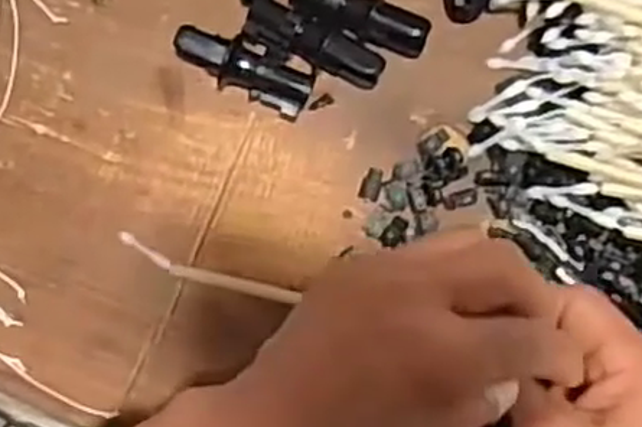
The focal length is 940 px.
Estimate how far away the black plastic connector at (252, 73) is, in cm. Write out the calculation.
Endpoints: (175, 33), (309, 104)
True size ≈ 7.0 cm
Size in pixels = √((309 − 175)² + (104 − 33)²) = 152 px
Distance from the camera = focal length × true size / size in pixels = 940 × 7.0 / 152 = 43.3 cm
